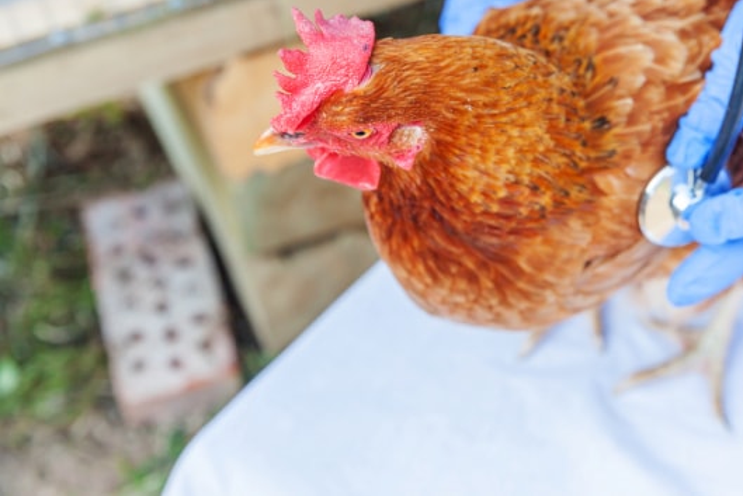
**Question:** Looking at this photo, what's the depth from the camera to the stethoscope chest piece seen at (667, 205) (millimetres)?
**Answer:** 615 mm.

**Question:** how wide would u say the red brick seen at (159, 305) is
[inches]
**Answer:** 3.7 in.

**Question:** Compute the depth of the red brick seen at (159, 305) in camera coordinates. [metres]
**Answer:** 1.058 m.

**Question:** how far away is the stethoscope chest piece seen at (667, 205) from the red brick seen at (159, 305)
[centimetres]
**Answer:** 55.7 cm.

